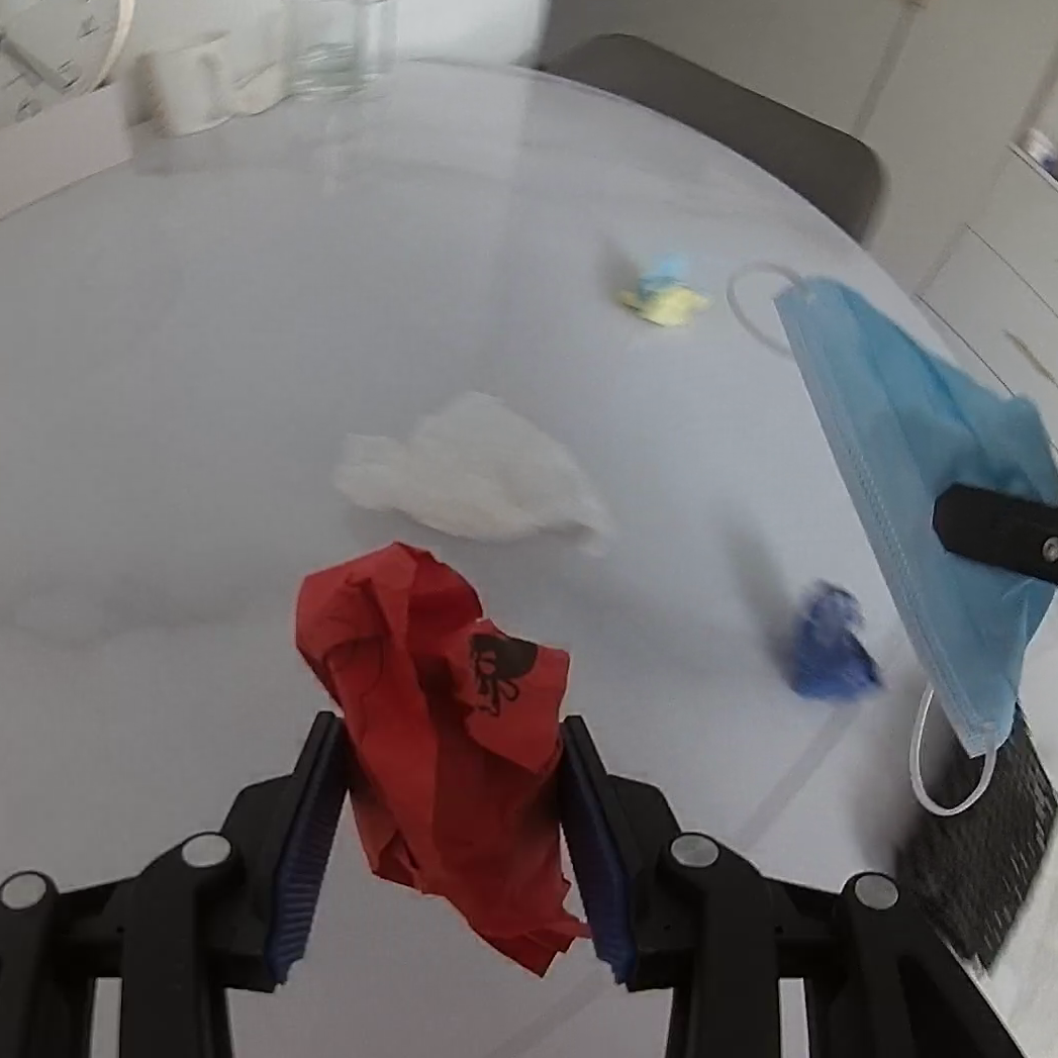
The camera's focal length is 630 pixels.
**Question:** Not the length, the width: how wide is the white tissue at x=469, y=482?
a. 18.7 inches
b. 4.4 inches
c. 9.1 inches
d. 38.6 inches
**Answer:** b.

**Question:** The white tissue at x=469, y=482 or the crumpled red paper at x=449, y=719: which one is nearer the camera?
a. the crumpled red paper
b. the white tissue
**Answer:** a.

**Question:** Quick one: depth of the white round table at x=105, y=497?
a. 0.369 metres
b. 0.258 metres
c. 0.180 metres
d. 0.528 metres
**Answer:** b.

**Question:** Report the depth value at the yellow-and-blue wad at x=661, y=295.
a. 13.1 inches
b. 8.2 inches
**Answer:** a.

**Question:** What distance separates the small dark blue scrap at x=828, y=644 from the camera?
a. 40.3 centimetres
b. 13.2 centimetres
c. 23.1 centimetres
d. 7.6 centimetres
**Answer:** c.

